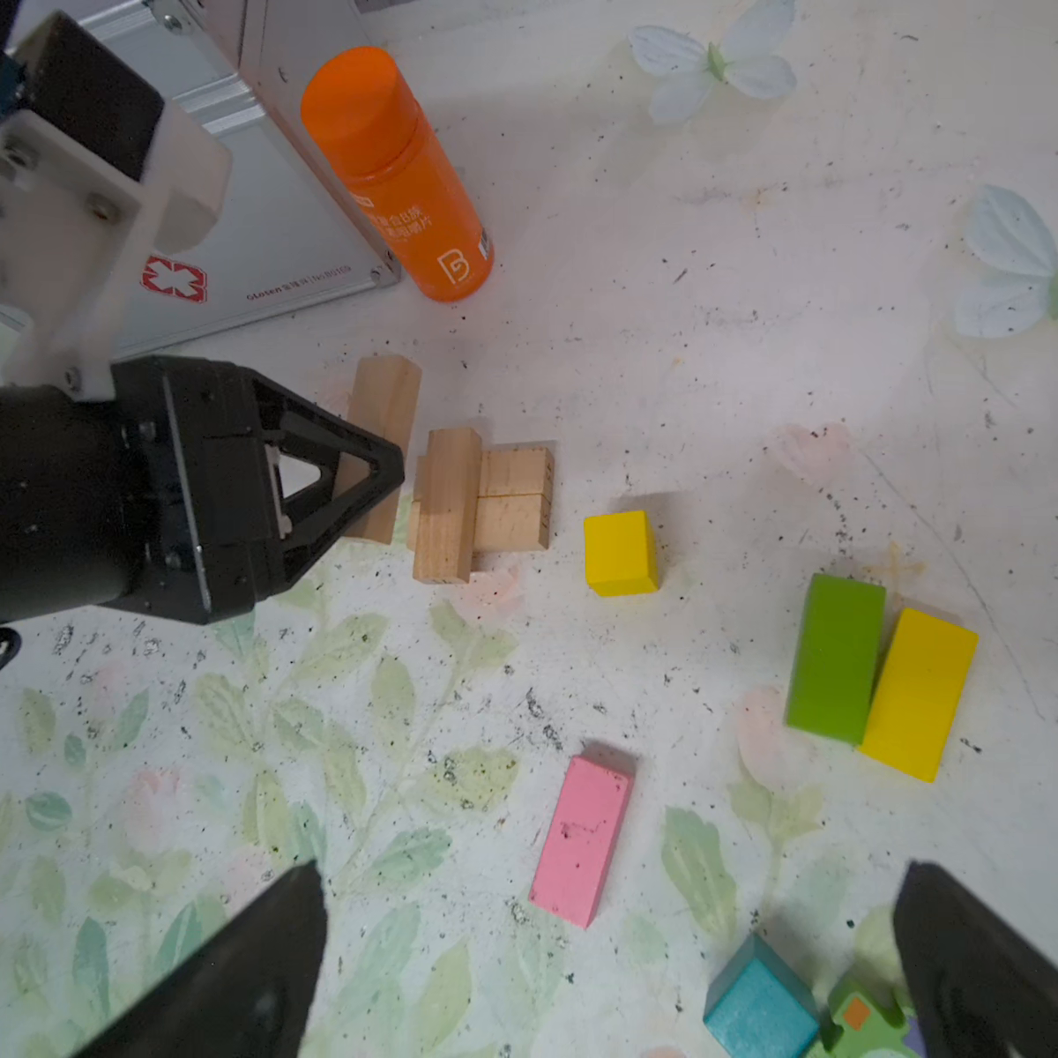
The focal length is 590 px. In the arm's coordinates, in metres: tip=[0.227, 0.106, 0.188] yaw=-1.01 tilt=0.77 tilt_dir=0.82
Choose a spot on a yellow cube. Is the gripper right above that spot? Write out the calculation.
Yellow cube: at (619, 534)
Spot straight below the gripper: (702, 792)
Gap right in the picture ≈ -0.031 m
Gap up in the picture ≈ 0.105 m
Picture right, in the arm's axes = (cos(yaw), sin(yaw)) = (cos(-1.01), sin(-1.01)) = (0.532, -0.847)
Picture up, in the arm's axes = (-sin(yaw), cos(yaw)) = (0.847, 0.532)
Move = gap right × picture right + gap up × picture up = -0.031 × (0.532, -0.847) + 0.105 × (0.847, 0.532) = (0.072, 0.082) m
Target = tip + move = (0.227, 0.106) + (0.072, 0.082) = (0.299, 0.188) m
Length of the move = √(0.072² + 0.082²) = 0.109 m
Lined up (within 0.02 m)? 0.109 ≥ 0.02, so no
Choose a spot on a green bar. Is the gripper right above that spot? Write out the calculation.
Green bar: at (830, 692)
Spot straight below the gripper: (702, 792)
Gap right in the picture ≈ 0.055 m
Gap up in the picture ≈ 0.037 m
Picture right, in the arm's axes = (cos(yaw), sin(yaw)) = (cos(-1.01), sin(-1.01)) = (0.532, -0.847)
Picture up, in the arm's axes = (-sin(yaw), cos(yaw)) = (0.847, 0.532)
Move = gap right × picture right + gap up × picture up = 0.055 × (0.532, -0.847) + 0.037 × (0.847, 0.532) = (0.061, -0.027) m
Target = tip + move = (0.227, 0.106) + (0.061, -0.027) = (0.288, 0.079) m
Length of the move = √(0.061² + (-0.027)²) = 0.067 m
Lined up (within 0.02 m)? 0.067 ≥ 0.02, so no
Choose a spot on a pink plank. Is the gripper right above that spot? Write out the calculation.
Pink plank: at (566, 890)
Spot straight below the gripper: (702, 792)
Gap right in the picture ≈ -0.058 m
Gap up in the picture ≈ -0.037 m
Picture right, in the arm's axes = (cos(yaw), sin(yaw)) = (cos(-1.01), sin(-1.01)) = (0.532, -0.847)
Picture up, in the arm's axes = (-sin(yaw), cos(yaw)) = (0.847, 0.532)
Move = gap right × picture right + gap up × picture up = -0.058 × (0.532, -0.847) + (-0.037) × (0.847, 0.532) = (-0.062, 0.029) m
Target = tip + move = (0.227, 0.106) + (-0.062, 0.029) = (0.165, 0.135) m
Length of the move = √((-0.062)² + 0.029²) = 0.068 m
Lined up (within 0.02 m)? 0.068 ≥ 0.02, so no
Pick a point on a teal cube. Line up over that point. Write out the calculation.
Teal cube: at (760, 1004)
Spot straight below the gripper: (702, 792)
Gap right in the picture ≈ 0.021 m
Gap up in the picture ≈ -0.065 m
Picture right, in the arm's axes = (cos(yaw), sin(yaw)) = (cos(-1.01), sin(-1.01)) = (0.532, -0.847)
Picture up, in the arm's axes = (-sin(yaw), cos(yaw)) = (0.847, 0.532)
Move = gap right × picture right + gap up × picture up = 0.021 × (0.532, -0.847) + (-0.065) × (0.847, 0.532) = (-0.044, -0.052) m
Target = tip + move = (0.227, 0.106) + (-0.044, -0.052) = (0.183, 0.054) m
Length of the move = √((-0.044)² + (-0.052)²) = 0.068 m
Lined up to begin with (within 0.02 m)? 0.068 ≥ 0.02, so no
